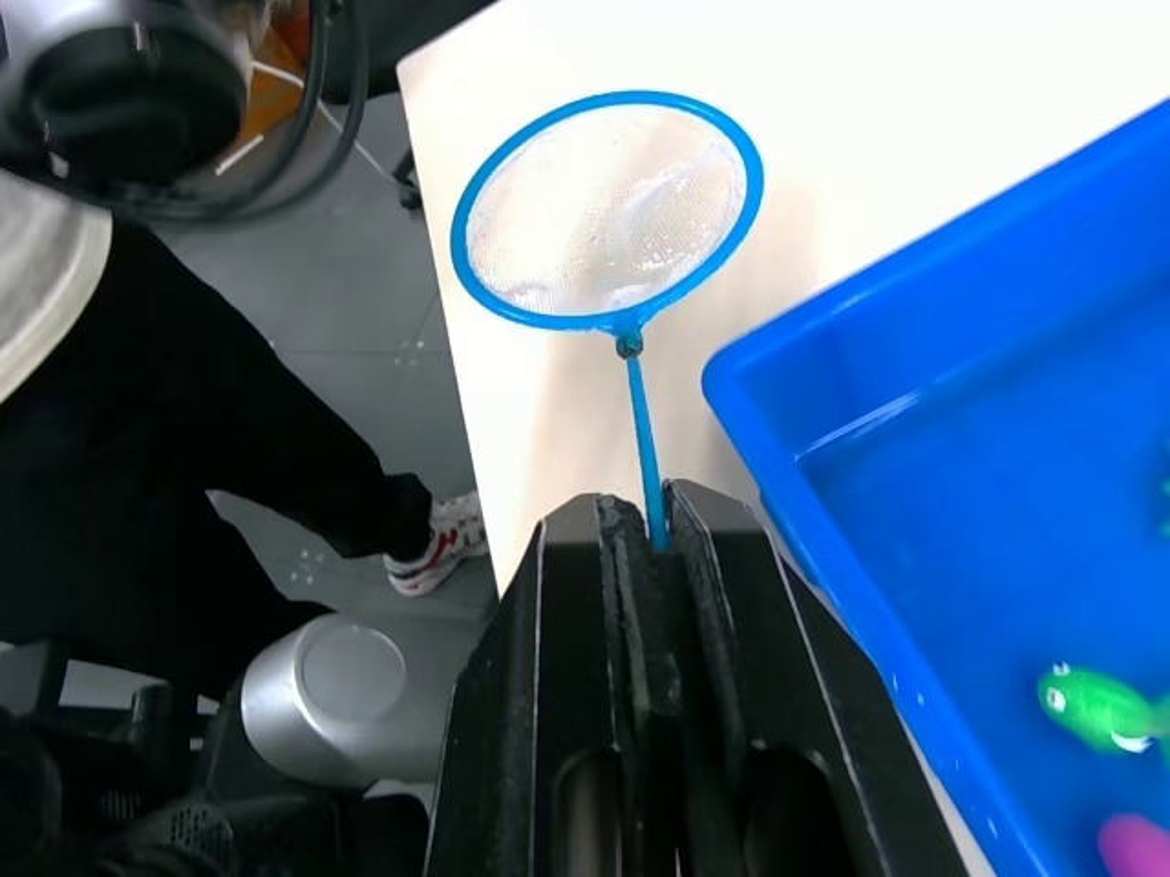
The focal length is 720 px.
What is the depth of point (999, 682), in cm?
19.8
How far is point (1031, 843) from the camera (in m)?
0.135
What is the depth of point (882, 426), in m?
0.247
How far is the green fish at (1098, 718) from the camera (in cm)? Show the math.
True size: about 1.8 cm
Edge pixels: (1087, 743), (1116, 680)
Size in pixels = sqrt((1116 - 1087)^2 + (743 - 680)^2) = 69 px
Distance = focal length * true size / size in pixels = 720 * 1.8 / 69 = 18.8 cm
